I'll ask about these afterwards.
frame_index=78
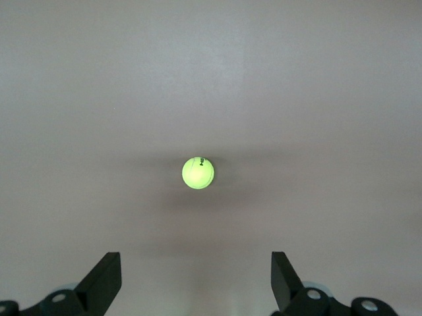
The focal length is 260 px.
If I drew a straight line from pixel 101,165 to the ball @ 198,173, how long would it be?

Approximately 9 inches

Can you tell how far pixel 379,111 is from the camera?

Approximately 21 inches

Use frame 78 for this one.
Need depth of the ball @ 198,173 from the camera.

Approximately 19 inches

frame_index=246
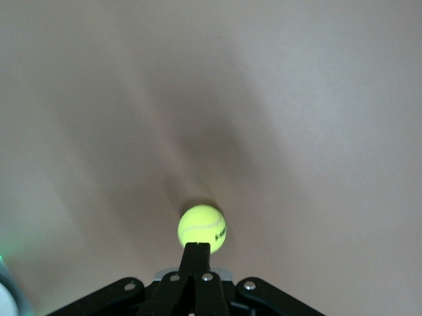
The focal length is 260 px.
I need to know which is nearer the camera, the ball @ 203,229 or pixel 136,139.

The ball @ 203,229

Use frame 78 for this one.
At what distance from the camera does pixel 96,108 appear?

Approximately 21 inches

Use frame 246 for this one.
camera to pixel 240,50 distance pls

Approximately 13 inches

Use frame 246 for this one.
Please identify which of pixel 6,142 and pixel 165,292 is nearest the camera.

Pixel 165,292

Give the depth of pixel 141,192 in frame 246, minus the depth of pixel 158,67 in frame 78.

-5 inches

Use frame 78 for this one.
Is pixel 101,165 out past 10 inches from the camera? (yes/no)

Yes

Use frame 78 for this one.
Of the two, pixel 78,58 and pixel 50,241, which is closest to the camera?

Pixel 78,58

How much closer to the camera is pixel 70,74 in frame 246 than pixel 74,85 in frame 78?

6 inches

